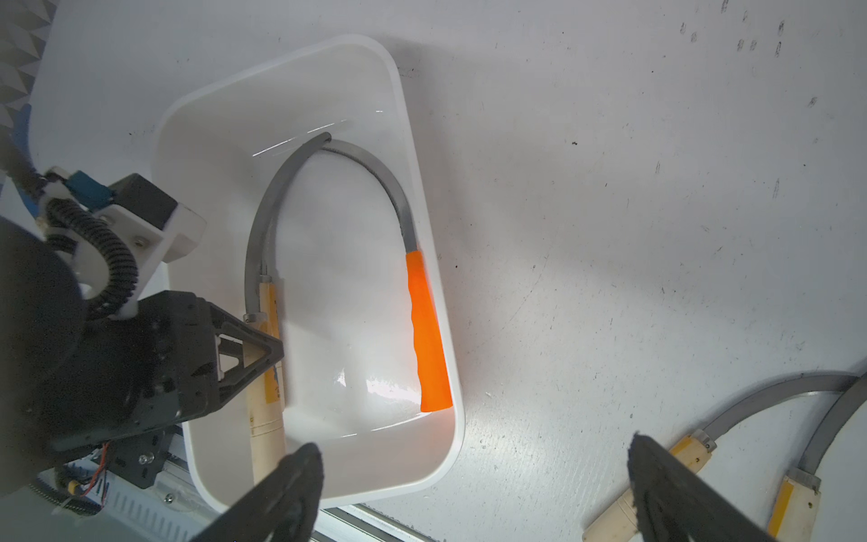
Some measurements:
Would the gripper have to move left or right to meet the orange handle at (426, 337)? left
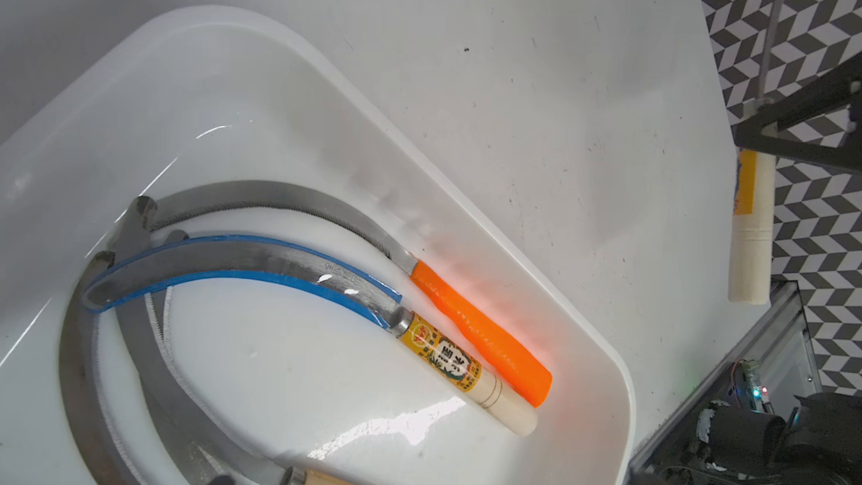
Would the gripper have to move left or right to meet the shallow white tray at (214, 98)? left
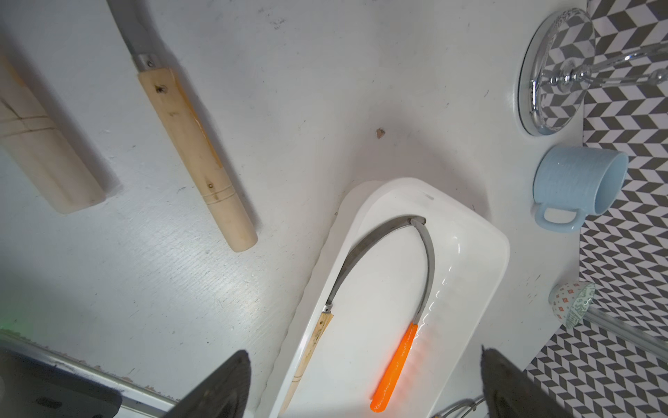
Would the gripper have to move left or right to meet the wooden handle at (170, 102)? left
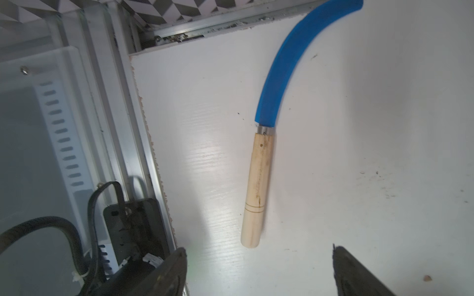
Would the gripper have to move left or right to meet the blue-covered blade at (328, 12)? right
